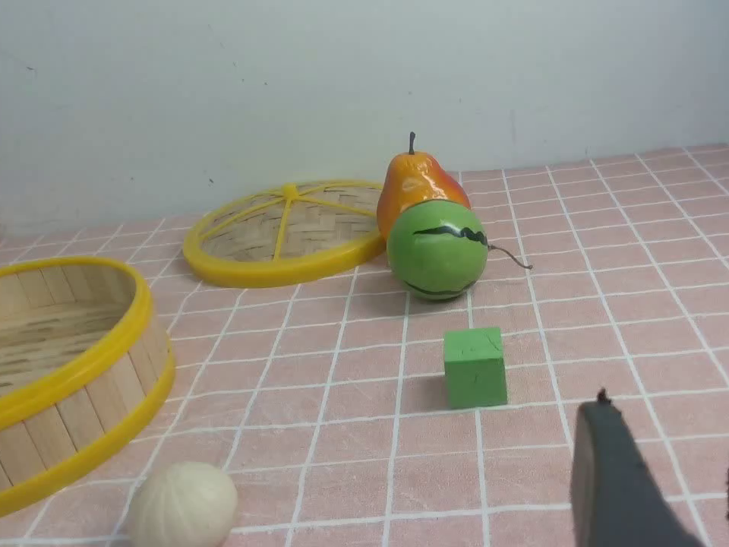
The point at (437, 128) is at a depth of 67.8cm.
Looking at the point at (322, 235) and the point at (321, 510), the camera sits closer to the point at (321, 510).
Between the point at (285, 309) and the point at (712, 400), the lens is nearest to the point at (712, 400).
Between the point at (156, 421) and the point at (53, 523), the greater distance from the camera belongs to the point at (156, 421).
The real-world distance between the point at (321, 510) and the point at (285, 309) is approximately 21.8cm.
